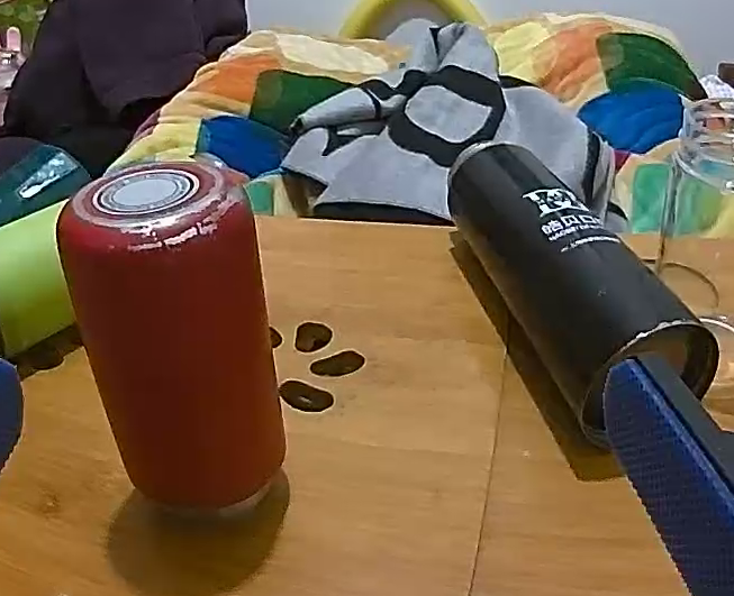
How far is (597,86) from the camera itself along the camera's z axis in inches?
36.01

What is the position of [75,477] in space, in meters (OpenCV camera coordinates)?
(-0.120, 0.080, 0.270)

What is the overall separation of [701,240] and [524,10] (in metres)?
1.68

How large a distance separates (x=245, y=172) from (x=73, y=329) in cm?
50.2

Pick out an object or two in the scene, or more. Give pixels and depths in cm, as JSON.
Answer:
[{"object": "black cup", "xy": [571, 275], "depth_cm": 28.6}]

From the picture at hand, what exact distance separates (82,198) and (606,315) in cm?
19.3

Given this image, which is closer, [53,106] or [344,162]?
[344,162]

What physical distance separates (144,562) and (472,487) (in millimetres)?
126

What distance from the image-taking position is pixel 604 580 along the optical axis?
223 millimetres

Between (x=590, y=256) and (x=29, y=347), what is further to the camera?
(x=29, y=347)

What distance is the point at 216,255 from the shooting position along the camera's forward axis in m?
0.19

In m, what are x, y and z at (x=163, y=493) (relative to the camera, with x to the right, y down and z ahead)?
(-0.069, 0.070, 0.229)

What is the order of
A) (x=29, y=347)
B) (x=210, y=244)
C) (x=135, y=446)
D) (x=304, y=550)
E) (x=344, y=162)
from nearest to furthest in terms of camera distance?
(x=210, y=244) → (x=135, y=446) → (x=304, y=550) → (x=29, y=347) → (x=344, y=162)

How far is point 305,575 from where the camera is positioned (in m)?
0.23

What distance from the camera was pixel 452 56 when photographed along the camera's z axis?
0.72 m

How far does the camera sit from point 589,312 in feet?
0.88

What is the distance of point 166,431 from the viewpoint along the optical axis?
8.37 inches

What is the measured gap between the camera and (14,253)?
0.32 meters
